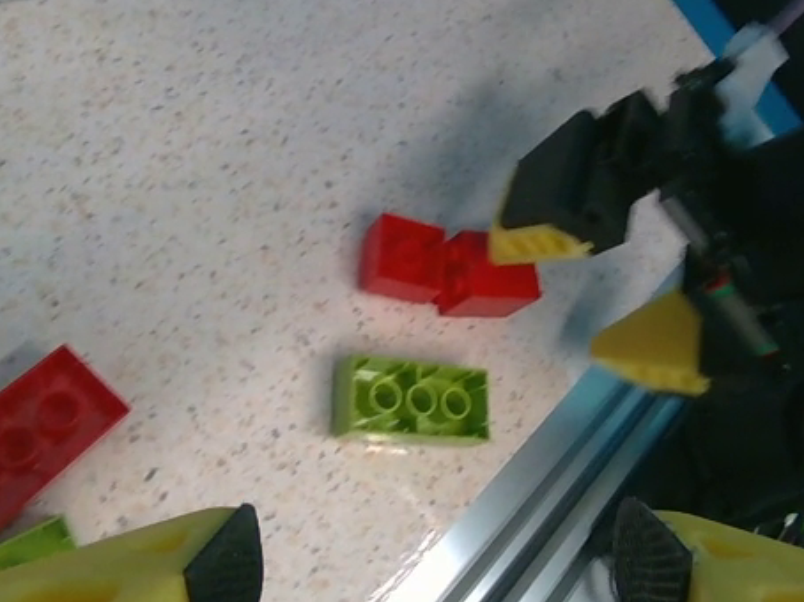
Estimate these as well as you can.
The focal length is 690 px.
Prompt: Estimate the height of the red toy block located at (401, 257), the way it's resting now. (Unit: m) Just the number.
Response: 0.024

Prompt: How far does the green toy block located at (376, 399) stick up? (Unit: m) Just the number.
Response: 0.023

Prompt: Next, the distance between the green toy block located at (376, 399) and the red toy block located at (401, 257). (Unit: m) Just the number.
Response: 0.062

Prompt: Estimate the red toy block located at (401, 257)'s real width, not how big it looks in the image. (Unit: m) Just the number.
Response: 0.036

